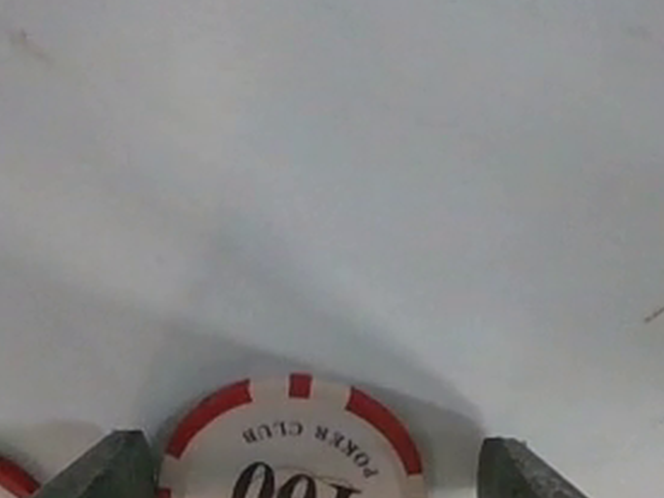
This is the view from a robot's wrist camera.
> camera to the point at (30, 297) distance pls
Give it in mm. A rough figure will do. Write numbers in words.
One hundred forty-three millimetres
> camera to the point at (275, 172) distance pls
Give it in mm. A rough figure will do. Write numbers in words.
One hundred thirty-seven millimetres
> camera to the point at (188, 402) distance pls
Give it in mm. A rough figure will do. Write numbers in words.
One hundred forty-seven millimetres
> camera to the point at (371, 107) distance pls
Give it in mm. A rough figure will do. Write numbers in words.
One hundred thirty-four millimetres
